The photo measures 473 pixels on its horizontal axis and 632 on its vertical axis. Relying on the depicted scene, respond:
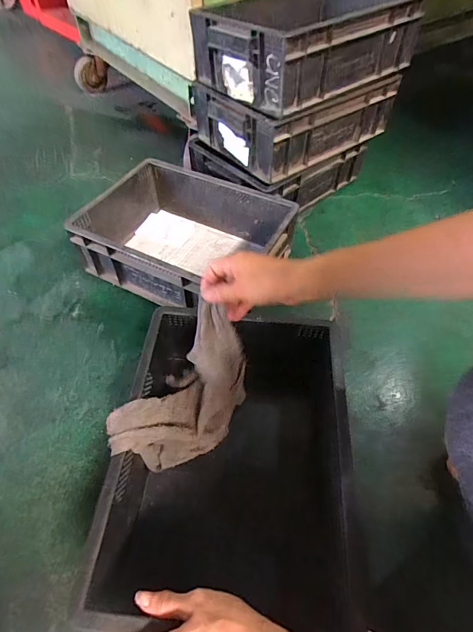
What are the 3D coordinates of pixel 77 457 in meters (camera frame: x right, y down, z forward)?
(-0.214, 0.190, 0.499)

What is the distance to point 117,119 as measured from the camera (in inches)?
42.47

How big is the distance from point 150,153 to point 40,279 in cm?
48.4

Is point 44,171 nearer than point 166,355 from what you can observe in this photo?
No

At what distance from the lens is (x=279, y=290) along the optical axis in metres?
0.35

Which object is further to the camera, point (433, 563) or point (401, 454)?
point (401, 454)

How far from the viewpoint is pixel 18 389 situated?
56.3cm

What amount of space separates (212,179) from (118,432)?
49.7cm

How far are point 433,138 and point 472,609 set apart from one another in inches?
44.79

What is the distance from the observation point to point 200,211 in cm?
77.2

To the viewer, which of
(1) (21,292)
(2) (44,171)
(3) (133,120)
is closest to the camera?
(1) (21,292)

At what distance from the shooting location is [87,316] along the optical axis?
646mm

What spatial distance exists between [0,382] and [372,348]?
1.953 feet

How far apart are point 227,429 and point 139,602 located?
0.22m

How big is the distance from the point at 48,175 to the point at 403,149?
98.5 cm

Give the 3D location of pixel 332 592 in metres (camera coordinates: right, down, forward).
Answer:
(0.114, 0.326, 0.440)

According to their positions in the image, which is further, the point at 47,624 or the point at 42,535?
the point at 42,535

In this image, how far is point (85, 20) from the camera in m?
0.99

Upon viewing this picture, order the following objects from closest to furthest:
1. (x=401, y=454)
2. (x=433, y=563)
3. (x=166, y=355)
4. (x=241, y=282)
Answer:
1. (x=241, y=282)
2. (x=433, y=563)
3. (x=401, y=454)
4. (x=166, y=355)

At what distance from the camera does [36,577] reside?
42.2 cm

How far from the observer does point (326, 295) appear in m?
0.36

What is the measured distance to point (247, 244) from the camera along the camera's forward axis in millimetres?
750

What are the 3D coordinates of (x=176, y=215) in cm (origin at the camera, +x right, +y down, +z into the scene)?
(-13.1, -21.9, 79.9)
